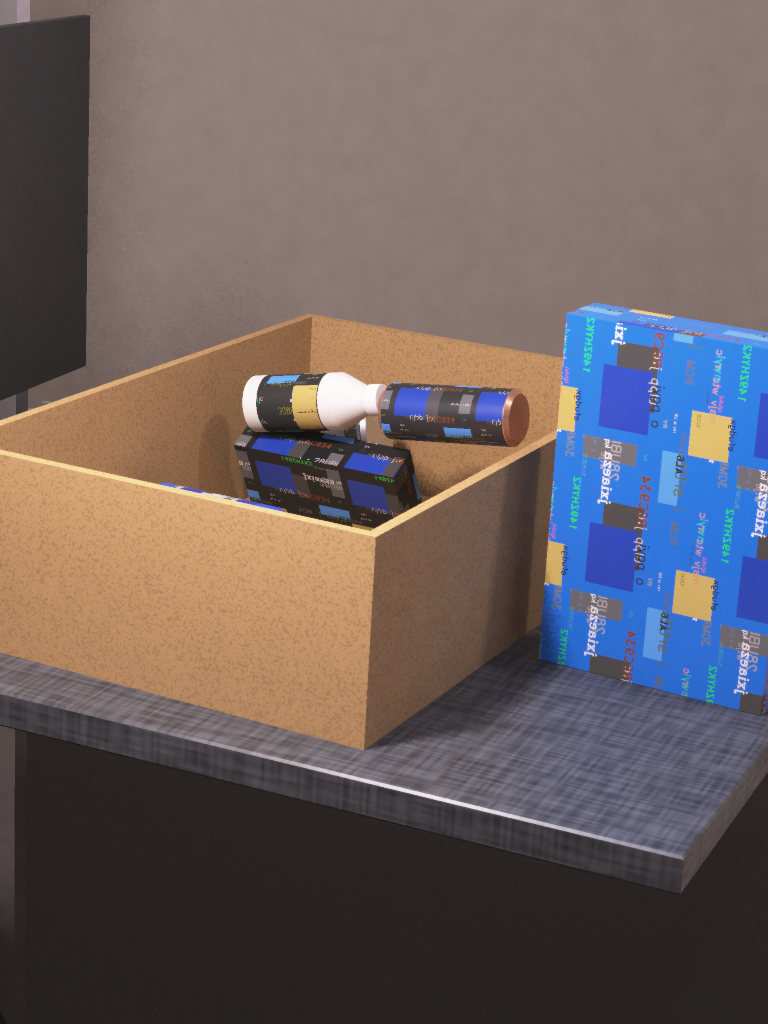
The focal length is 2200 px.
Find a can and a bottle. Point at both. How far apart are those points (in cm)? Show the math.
Can: pixel (454, 414), depth ≈ 200.2 cm
Bottle: pixel (308, 402), depth ≈ 206.0 cm
Gap across the image ≈ 13.5 cm
Depth gap = 206.0 − 200.2 = 5.8 cm
Distance = √(gap across the image² + depth gap²) = √(13.5² + 5.8²) = 14.7 cm
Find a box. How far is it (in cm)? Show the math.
Location: (328, 476)
Edge pixels: (238, 460), (420, 496)
Size in pixels = √((420 − 238)² + (496 − 460)²) = 186 px
True size ≈ 18.3 cm
Depth = focal length × true size / size in pixels = 2200 × 18.3 / 186 = 216.5 cm
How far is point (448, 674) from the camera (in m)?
1.781
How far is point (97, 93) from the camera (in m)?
4.132
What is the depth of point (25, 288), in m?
2.065
